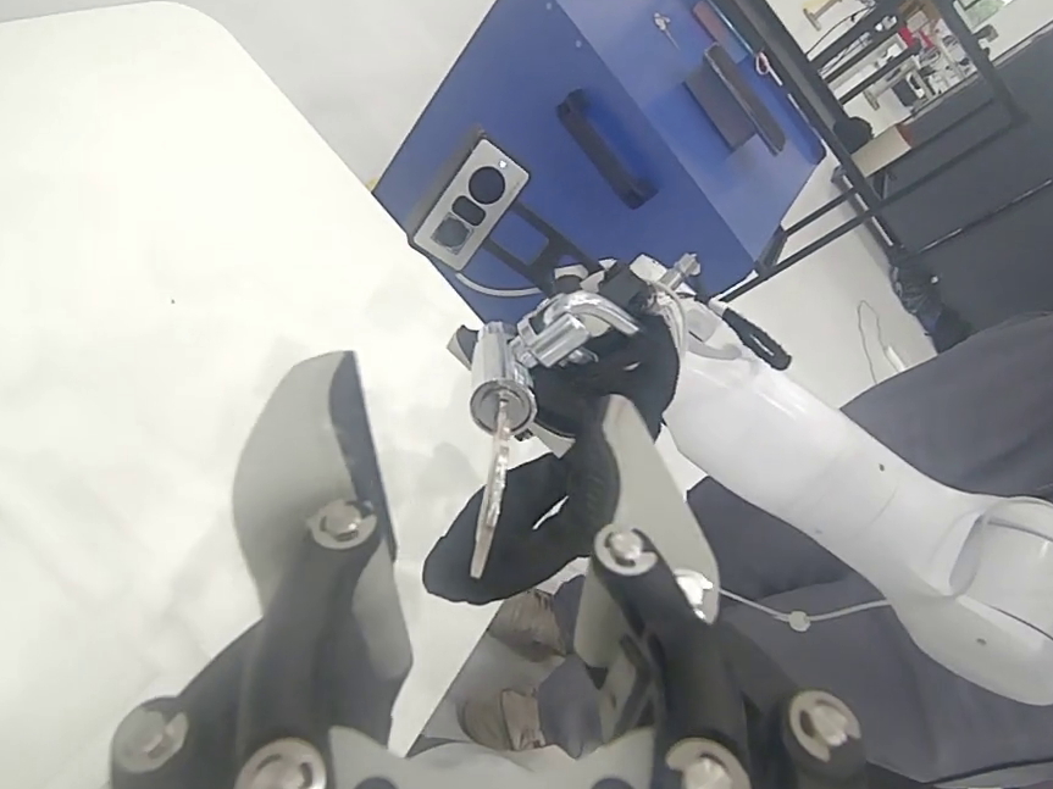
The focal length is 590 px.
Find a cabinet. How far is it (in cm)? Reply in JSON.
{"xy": [588, 117], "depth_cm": 63.2}
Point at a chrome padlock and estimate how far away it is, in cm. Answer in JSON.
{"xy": [497, 367], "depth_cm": 16.6}
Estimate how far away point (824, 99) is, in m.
1.552
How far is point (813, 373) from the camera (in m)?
2.828
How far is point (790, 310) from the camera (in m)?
2.955
